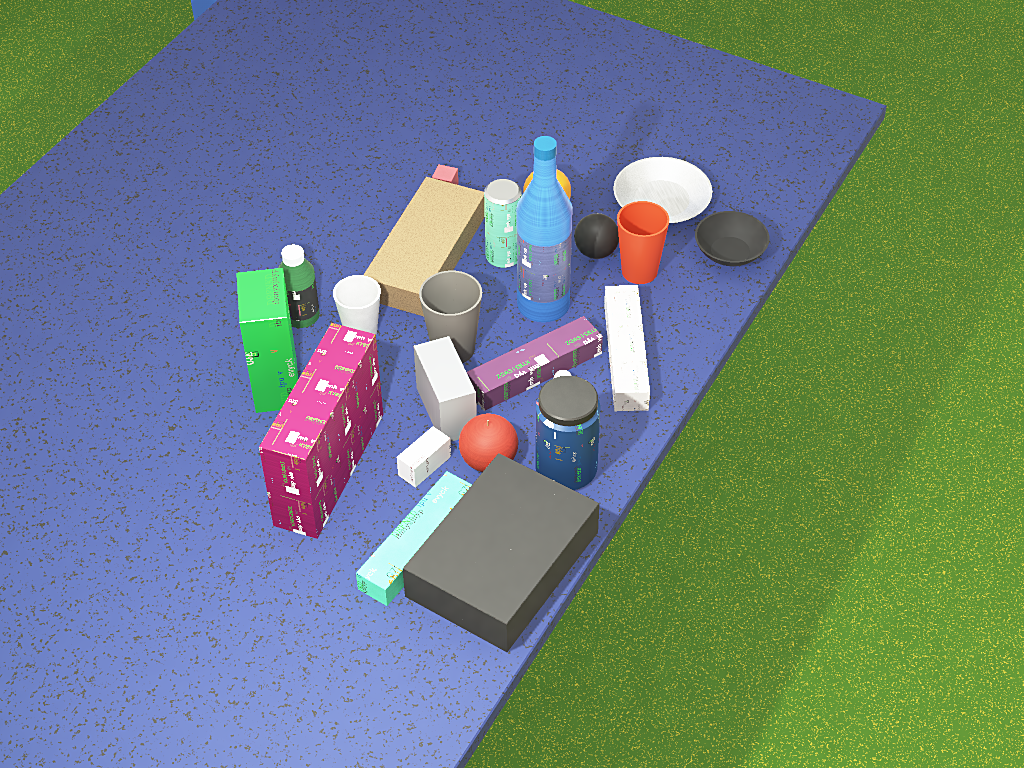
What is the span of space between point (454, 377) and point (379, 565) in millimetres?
285

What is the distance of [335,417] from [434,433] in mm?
168

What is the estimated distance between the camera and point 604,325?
8.066ft

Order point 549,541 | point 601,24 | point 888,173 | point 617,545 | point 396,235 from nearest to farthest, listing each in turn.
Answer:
point 549,541, point 396,235, point 601,24, point 617,545, point 888,173

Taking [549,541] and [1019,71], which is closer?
[549,541]

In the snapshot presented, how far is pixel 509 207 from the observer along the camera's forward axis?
2443mm

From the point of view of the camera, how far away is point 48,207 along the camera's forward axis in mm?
2629

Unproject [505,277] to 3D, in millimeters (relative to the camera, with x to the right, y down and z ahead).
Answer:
(-9, -156, 2523)

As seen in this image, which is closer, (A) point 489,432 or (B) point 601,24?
(A) point 489,432

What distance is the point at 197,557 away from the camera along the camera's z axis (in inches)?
86.42

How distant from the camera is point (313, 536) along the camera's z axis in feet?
7.25

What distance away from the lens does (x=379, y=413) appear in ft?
7.65

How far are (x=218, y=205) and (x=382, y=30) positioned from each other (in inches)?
19.23

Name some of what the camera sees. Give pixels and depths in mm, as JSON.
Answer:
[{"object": "ball", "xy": [596, 236], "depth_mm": 2498}, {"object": "cup", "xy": [641, 240], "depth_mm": 2433}]

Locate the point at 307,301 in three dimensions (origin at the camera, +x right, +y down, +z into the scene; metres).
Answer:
(-0.287, -0.116, 2.425)

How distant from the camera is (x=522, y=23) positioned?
2.92m

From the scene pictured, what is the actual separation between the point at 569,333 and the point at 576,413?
26.2 cm

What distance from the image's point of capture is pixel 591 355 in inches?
94.89
